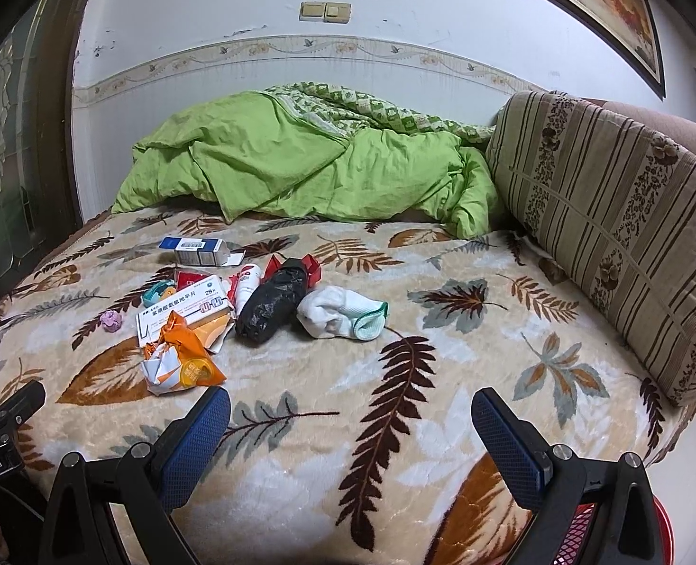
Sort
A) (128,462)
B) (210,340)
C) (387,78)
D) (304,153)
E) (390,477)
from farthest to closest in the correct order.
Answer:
(387,78), (304,153), (210,340), (390,477), (128,462)

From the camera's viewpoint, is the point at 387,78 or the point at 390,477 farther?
the point at 387,78

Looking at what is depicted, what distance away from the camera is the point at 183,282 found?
0.996ft

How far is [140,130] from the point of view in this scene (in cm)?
78.7

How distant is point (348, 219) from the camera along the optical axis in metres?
0.676

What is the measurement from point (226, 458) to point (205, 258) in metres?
0.330

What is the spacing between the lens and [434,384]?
0.850 feet

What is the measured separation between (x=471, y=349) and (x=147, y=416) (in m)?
0.344

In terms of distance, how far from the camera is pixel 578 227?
1.424ft

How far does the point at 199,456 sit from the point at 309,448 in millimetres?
142

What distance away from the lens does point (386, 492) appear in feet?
0.553

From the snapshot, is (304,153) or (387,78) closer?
(304,153)

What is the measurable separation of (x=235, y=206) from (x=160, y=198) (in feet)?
0.827

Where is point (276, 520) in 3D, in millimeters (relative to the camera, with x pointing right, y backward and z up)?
(-50, -145, -161)

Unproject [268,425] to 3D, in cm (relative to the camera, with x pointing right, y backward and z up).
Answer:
(-6.5, -20.9, -11.5)

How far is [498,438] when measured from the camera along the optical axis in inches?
3.11

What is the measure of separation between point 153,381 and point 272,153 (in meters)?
0.578

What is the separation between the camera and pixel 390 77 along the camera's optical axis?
2.720 ft

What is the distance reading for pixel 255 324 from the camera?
28.1cm

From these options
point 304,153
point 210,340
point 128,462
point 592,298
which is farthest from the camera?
point 304,153

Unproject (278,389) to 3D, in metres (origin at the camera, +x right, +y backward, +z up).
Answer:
(-0.064, -0.247, -0.096)

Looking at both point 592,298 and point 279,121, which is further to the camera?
point 279,121

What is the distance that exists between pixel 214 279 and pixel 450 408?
0.278m
